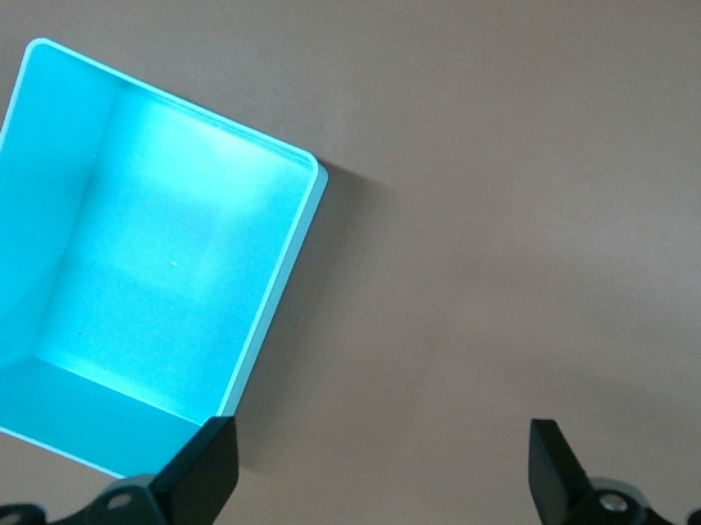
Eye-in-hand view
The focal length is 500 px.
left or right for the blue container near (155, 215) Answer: Left, judging by the image.
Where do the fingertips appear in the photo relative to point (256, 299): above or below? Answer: The fingertips appear below point (256, 299) in the photo.
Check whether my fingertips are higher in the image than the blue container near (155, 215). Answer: No.
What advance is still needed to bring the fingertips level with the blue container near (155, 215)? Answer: 0.336 metres or so.
